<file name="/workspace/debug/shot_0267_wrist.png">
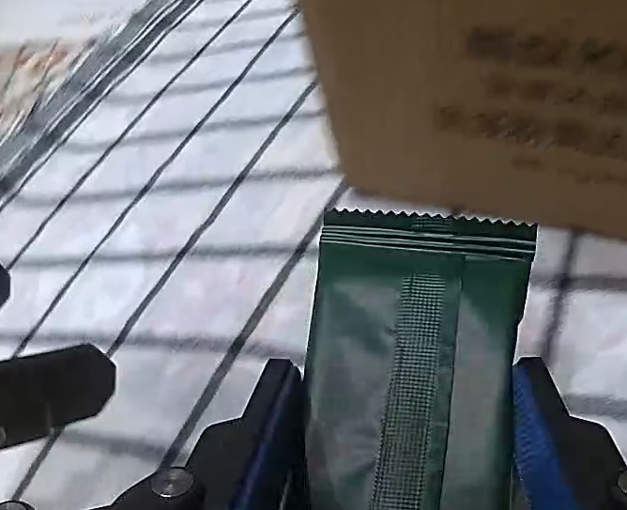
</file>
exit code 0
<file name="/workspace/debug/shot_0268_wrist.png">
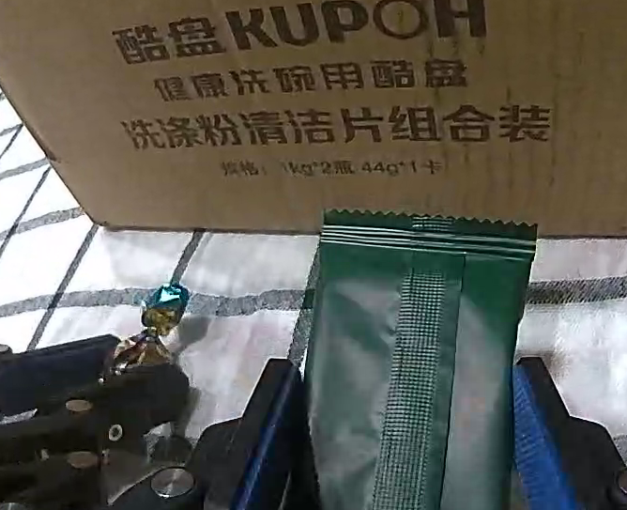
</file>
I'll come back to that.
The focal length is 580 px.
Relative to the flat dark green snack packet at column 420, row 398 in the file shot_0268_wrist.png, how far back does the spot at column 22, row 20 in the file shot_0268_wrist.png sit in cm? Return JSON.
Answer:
{"result_cm": 3.9}
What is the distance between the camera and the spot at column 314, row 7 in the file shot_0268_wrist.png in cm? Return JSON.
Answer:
{"result_cm": 13.1}
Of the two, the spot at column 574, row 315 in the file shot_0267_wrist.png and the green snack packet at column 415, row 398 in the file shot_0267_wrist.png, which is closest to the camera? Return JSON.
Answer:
{"result": "green snack packet at column 415, row 398 in the file shot_0267_wrist.png"}
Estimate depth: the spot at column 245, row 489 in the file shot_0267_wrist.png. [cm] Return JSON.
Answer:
{"result_cm": 8.4}
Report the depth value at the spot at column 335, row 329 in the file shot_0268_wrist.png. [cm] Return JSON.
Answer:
{"result_cm": 12.8}
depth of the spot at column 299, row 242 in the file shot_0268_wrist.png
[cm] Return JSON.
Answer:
{"result_cm": 21.5}
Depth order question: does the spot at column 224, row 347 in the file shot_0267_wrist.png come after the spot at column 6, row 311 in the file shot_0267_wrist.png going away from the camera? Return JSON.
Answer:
{"result": false}
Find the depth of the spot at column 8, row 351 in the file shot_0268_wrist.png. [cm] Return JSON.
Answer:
{"result_cm": 17.0}
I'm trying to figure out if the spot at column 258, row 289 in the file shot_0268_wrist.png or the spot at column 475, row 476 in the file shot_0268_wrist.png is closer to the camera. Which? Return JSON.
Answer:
{"result": "spot at column 475, row 476 in the file shot_0268_wrist.png"}
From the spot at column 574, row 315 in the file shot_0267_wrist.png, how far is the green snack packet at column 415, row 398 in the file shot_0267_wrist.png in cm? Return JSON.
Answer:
{"result_cm": 11.9}
